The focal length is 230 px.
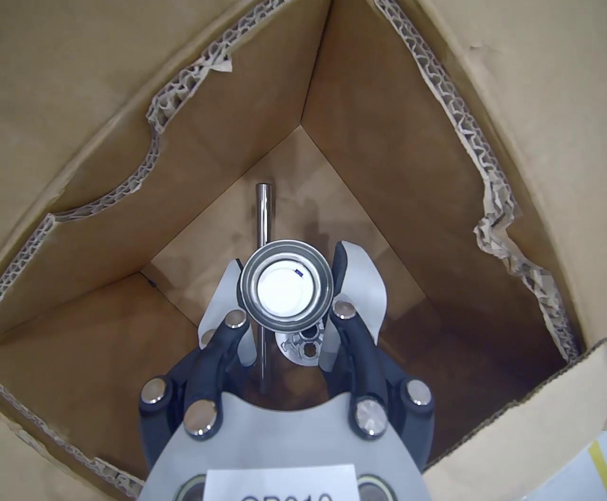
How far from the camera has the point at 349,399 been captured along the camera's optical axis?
0.208 feet

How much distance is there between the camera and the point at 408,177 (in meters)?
0.130

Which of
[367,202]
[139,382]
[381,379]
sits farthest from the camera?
[367,202]

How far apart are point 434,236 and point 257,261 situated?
0.398 feet

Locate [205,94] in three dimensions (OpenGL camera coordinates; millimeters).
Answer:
(-34, 59, -83)

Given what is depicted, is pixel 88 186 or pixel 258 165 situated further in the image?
pixel 258 165

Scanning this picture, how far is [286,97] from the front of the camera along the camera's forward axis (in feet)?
0.441

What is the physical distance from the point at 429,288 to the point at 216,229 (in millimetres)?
219

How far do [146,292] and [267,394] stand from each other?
16.6 centimetres

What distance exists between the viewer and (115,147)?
0.079m

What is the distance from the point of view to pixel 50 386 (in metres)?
0.111

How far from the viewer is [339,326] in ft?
0.276

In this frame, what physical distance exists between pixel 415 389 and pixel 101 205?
138mm

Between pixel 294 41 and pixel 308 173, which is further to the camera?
pixel 308 173

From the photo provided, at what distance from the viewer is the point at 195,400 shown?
6.3 cm

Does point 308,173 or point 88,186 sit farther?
point 308,173

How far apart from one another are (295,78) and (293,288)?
11.5 cm

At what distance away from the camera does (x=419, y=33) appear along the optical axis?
71mm

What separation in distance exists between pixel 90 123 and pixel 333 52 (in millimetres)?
107

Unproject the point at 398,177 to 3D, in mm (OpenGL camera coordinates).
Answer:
(64, 45, -139)

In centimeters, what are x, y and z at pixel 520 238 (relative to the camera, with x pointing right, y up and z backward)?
(10.2, 0.5, -9.5)

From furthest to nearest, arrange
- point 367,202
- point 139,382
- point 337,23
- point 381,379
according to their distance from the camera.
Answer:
point 367,202, point 139,382, point 337,23, point 381,379

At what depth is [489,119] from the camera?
74mm
